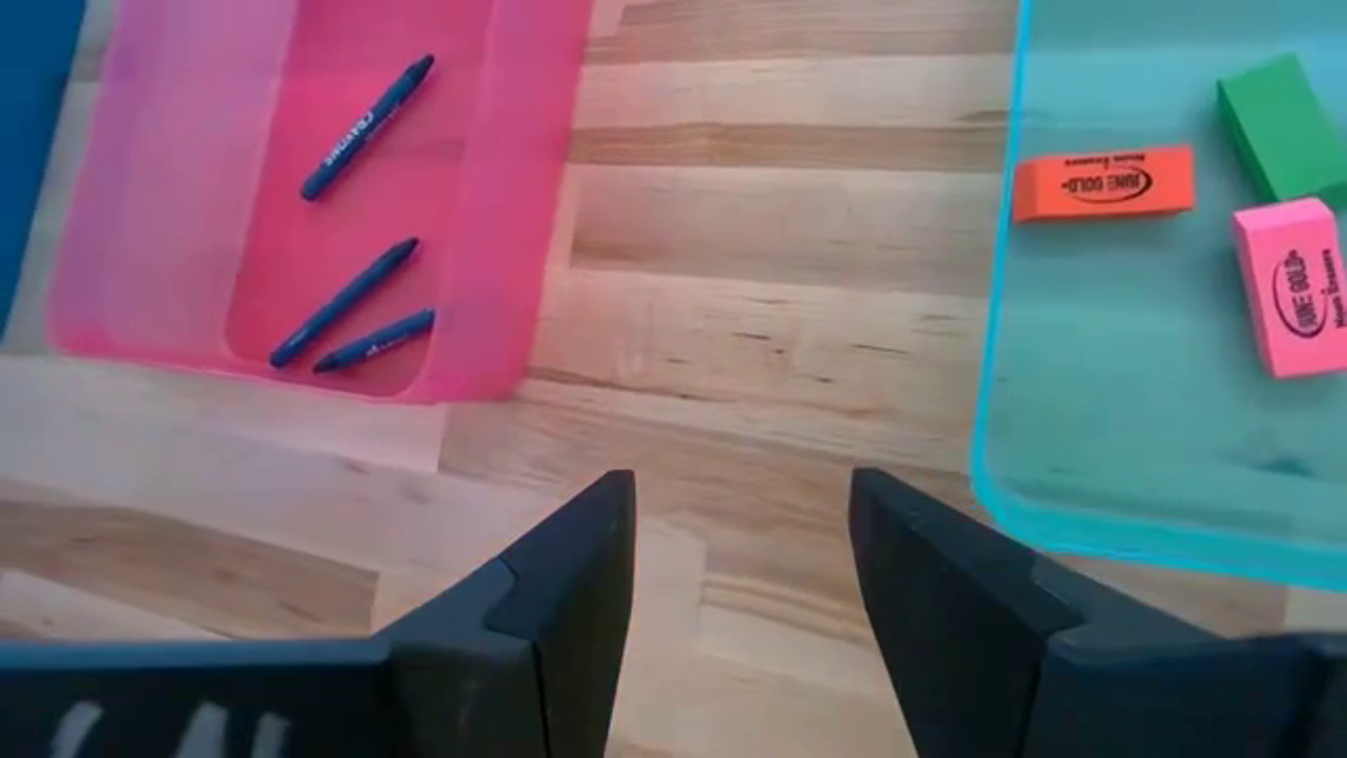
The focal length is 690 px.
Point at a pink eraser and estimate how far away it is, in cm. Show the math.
Pixel: (1284, 232)
Opposite edges: (1282, 205), (1310, 373)
Size in the image = √((1310 − 1282)² + (373 − 205)²) = 170 px
Physical size ≈ 4.9 cm
Distance from the camera = focal length × physical size / size in the image = 690 × 4.9 / 170 = 19.9 cm
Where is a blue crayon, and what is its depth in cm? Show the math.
Pixel: (344, 154)
Opposite edges: (304, 197), (432, 55)
Size in the image = √((432 − 304)² + (197 − 55)²) = 191 px
Physical size ≈ 8.9 cm
Distance from the camera = focal length × physical size / size in the image = 690 × 8.9 / 191 = 32.2 cm
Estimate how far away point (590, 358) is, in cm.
26.9
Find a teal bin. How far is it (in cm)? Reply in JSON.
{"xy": [1162, 460], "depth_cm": 20.7}
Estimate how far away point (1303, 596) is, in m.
0.19
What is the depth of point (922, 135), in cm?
24.3
